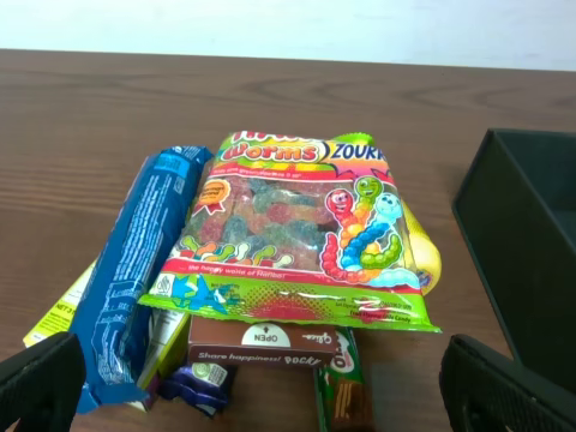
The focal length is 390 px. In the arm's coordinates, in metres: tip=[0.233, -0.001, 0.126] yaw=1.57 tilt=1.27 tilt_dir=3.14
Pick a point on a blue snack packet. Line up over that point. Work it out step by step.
Blue snack packet: at (111, 322)
Going straight down, the gripper lands: below the picture
Gap right in the picture: about -0.068 m
Gap up in the picture: about 0.053 m
Picture right, in the arm's axes = (cos(yaw), sin(yaw)) = (cos(1.57), sin(1.57)) = (0.001, 1.000)
Picture up, in the arm's axes = (-sin(yaw), cos(yaw)) = (-1.000, 0.001)
Move = gap right * picture right + gap up * picture up = -0.068 * (0.001, 1.000) + 0.053 * (-1.000, 0.001) = (-0.053, -0.068) m
Goal = tip + move = (0.233, -0.001) + (-0.053, -0.068) = (0.180, -0.069) m
Distance to move = sqrt((-0.053)^2 + (-0.068)^2) = 0.086 m
Already lined up (within 0.02 m)? 0.086 >= 0.02, so no
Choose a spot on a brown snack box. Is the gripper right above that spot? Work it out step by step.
Brown snack box: at (226, 342)
Going straight down, the gripper lands: below the picture
Gap right in the picture: about -0.014 m
Gap up in the picture: about 0.051 m
Picture right, in the arm's axes = (cos(yaw), sin(yaw)) = (cos(1.57), sin(1.57)) = (0.001, 1.000)
Picture up, in the arm's axes = (-sin(yaw), cos(yaw)) = (-1.000, 0.001)
Move = gap right * picture right + gap up * picture up = -0.014 * (0.001, 1.000) + 0.051 * (-1.000, 0.001) = (-0.051, -0.014) m
Goal = tip + move = (0.233, -0.001) + (-0.051, -0.014) = (0.182, -0.015) m
Distance to move = sqrt((-0.051)^2 + (-0.014)^2) = 0.053 m
Lined up (within 0.02 m)? 0.053 >= 0.02, so no
